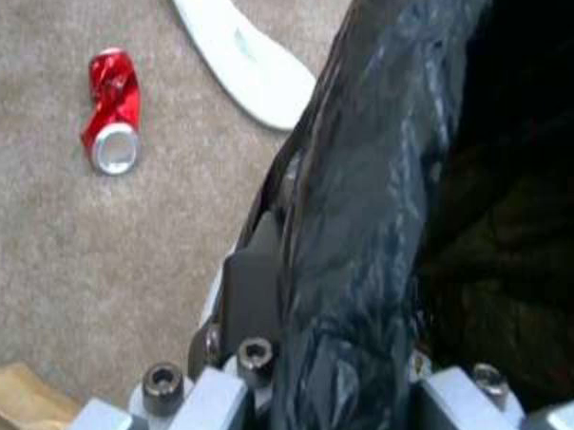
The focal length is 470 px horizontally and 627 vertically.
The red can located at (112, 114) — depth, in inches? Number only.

20.7

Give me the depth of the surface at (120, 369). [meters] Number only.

0.443

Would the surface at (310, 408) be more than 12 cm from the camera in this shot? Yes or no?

no

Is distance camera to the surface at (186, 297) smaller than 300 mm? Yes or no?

no

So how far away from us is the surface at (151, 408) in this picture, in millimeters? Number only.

92

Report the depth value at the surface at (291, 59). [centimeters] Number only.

65.3

